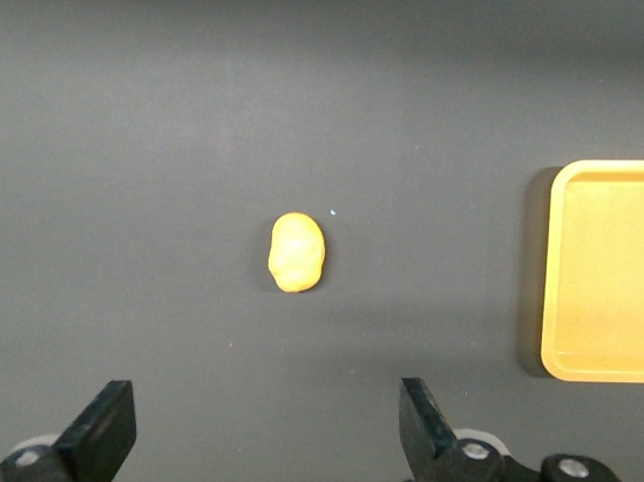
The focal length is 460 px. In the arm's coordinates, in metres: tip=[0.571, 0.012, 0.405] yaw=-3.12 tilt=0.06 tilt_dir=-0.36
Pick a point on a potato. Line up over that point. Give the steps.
Potato: at (296, 252)
Where the gripper would land: (305, 270)
Error right in the picture ≈ -0.011 m
Error up in the picture ≈ 0.021 m
Picture right, in the arm's axes = (cos(yaw), sin(yaw)) = (cos(-3.12), sin(-3.12)) = (-1.000, -0.022)
Picture up, in the arm's axes = (-sin(yaw), cos(yaw)) = (0.022, -1.000)
Move = error right * picture right + error up * picture up = -0.011 * (-1.000, -0.022) + 0.021 * (0.022, -1.000) = (0.011, -0.021) m
Goal = tip + move = (0.571, 0.012) + (0.011, -0.021) = (0.582, -0.009) m
Distance to move = sqrt(0.011^2 + (-0.021)^2) = 0.024 m
Lined up before the move (within 0.02 m)? 0.024 >= 0.02, so no
